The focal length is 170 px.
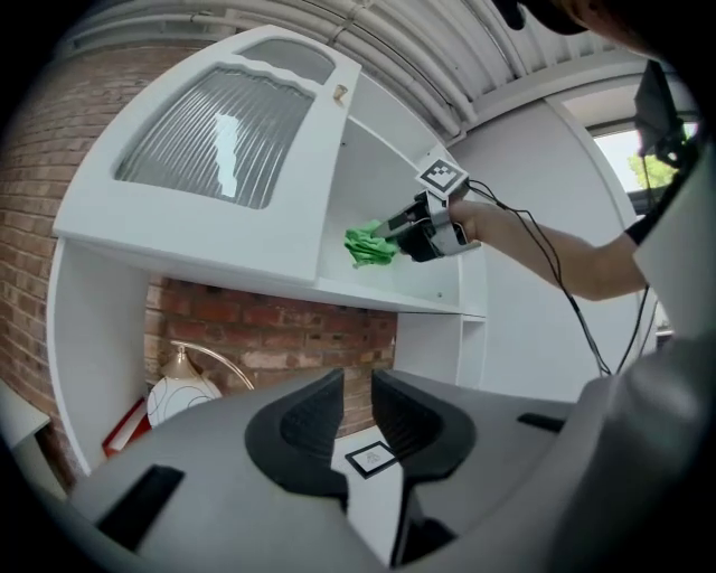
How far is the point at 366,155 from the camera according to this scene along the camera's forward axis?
32.4 centimetres

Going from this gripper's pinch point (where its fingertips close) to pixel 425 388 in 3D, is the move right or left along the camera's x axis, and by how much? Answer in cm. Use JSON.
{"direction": "right", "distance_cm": 2.7}

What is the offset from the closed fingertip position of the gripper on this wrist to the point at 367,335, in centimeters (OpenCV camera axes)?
(2.8, 12.7, 49.7)

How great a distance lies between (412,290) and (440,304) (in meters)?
0.200

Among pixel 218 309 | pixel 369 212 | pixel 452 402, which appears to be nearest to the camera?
pixel 452 402

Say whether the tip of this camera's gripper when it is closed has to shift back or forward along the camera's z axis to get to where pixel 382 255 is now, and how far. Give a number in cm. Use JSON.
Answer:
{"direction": "forward", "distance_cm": 19.5}

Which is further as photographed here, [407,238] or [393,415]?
[407,238]

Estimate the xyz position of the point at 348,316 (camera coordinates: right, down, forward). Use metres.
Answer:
(-0.032, 0.102, 0.567)

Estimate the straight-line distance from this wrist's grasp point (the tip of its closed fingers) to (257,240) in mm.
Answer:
139

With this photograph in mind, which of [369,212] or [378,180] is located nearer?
[378,180]

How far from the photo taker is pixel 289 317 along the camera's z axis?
0.455 meters

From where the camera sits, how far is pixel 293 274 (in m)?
0.153

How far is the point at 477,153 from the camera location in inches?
37.00

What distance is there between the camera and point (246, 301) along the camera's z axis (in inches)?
15.41

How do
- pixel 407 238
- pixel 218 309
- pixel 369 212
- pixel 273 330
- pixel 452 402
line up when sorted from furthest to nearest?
pixel 369 212 → pixel 273 330 → pixel 218 309 → pixel 407 238 → pixel 452 402

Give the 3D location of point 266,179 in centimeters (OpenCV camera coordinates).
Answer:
(-9.5, -11.1, 14.6)

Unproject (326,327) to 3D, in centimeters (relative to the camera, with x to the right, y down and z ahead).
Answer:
(-10.0, 12.9, 51.8)

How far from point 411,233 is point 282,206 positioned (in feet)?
0.722

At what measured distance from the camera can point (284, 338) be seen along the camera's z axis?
1.451 ft

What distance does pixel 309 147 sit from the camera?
0.172 meters

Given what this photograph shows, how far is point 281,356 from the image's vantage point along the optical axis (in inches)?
17.05

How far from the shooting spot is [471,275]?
64.1 centimetres

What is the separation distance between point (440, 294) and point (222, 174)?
520 millimetres

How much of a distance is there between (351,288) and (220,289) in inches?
14.36

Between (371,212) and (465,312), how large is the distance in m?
0.434

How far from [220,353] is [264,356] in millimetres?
115

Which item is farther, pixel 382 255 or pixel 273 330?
pixel 273 330
